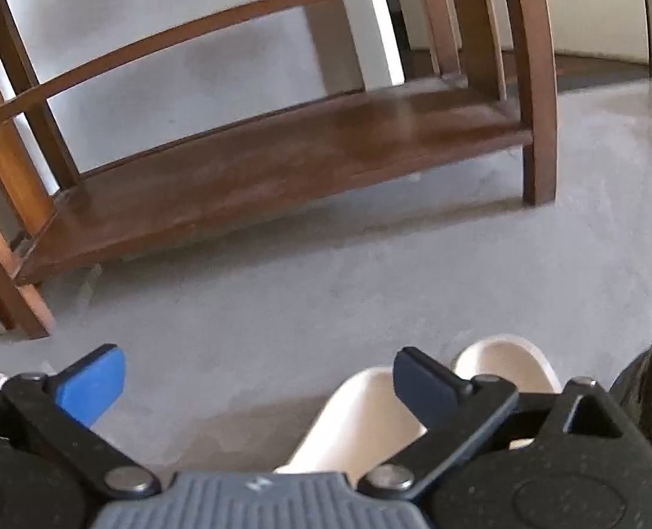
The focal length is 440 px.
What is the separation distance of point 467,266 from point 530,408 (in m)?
0.365

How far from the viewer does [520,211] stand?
1.576 ft

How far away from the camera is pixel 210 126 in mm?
728

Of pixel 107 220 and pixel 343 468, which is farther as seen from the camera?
pixel 107 220

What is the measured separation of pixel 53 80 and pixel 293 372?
1.107 ft

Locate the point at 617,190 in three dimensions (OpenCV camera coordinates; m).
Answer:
(0.371, -0.088, 0.466)

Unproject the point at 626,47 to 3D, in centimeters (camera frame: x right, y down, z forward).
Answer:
(80.5, -54.0, 85.2)

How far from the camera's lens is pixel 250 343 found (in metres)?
0.410

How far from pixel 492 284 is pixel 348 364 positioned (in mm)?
157

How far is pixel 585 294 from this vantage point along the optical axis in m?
0.357

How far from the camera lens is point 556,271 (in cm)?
39.0

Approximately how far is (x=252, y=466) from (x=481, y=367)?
7.10 inches

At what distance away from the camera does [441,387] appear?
0.315ft

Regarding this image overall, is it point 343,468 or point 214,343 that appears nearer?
point 343,468

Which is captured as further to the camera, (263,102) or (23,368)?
(263,102)

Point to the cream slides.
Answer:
[363,426]

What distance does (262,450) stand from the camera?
0.311 metres

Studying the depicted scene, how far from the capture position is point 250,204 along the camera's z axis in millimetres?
431

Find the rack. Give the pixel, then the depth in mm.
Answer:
(268, 164), 496 mm
